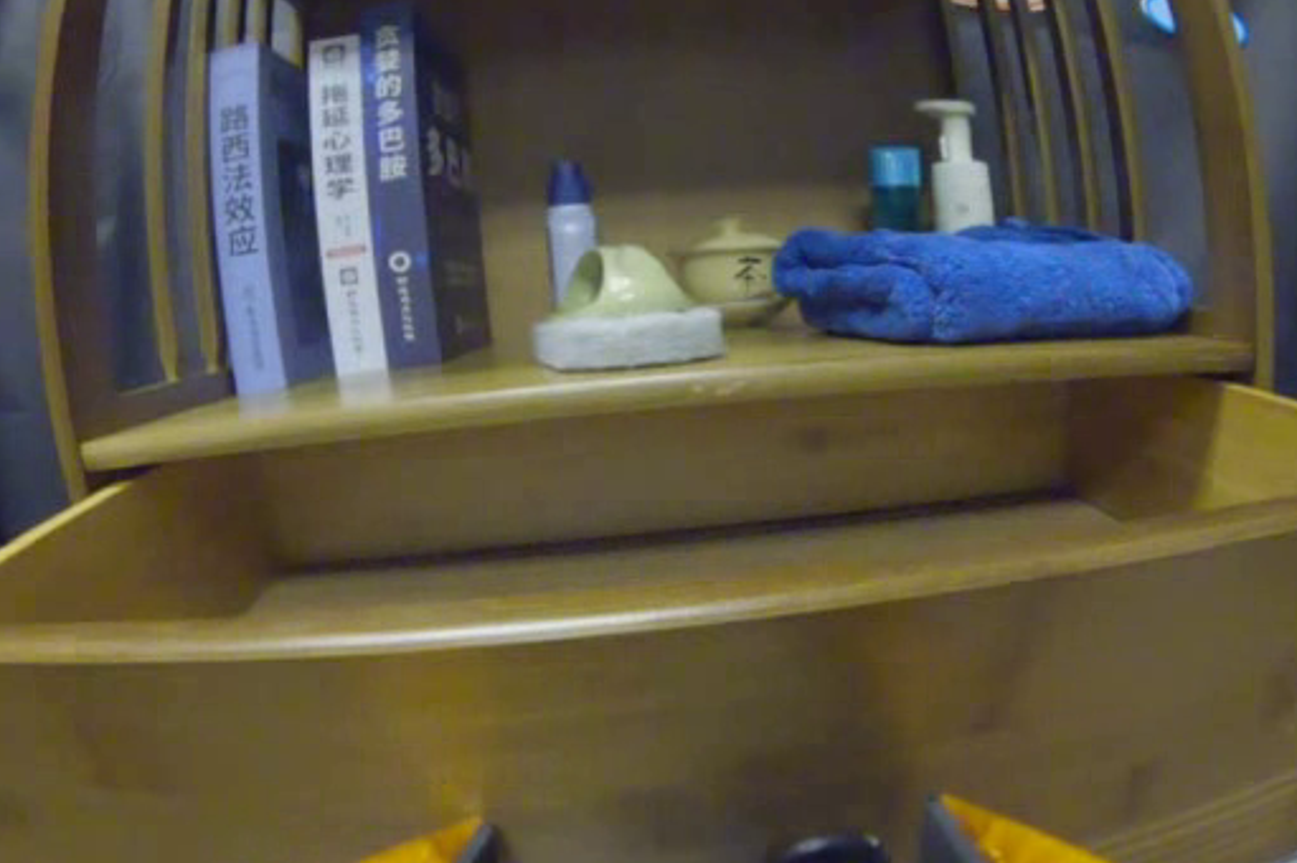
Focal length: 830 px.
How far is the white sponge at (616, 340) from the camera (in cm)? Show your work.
Actual span ≈ 8.2 cm
Edges: (533, 345), (721, 335)
Span in the image = sqrt((721 - 533)^2 + (345 - 335)^2) = 188 px
Distance from the camera = focal length * actual span / span in the image = 830 * 8.2 / 188 = 36.2 cm
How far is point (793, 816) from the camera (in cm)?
14.6
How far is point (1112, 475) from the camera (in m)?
0.439
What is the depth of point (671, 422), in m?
0.453
